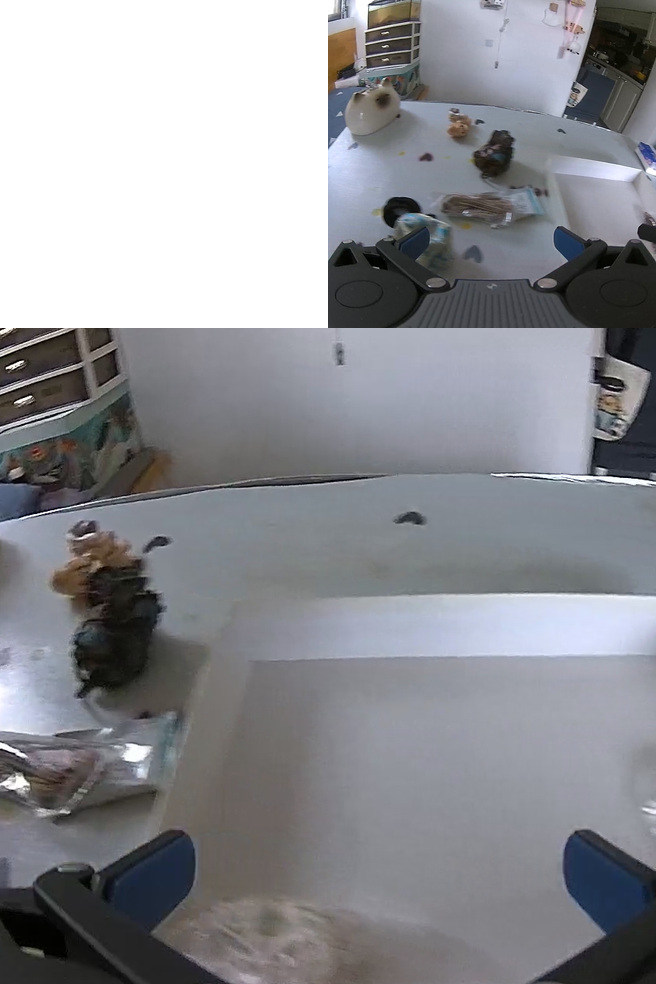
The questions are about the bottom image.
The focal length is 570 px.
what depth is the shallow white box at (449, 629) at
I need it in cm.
37.3

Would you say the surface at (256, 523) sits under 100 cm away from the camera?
yes

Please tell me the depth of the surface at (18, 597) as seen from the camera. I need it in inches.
21.2

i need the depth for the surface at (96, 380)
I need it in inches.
44.9

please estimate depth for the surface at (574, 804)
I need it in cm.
28.8

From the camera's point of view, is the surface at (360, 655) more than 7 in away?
yes

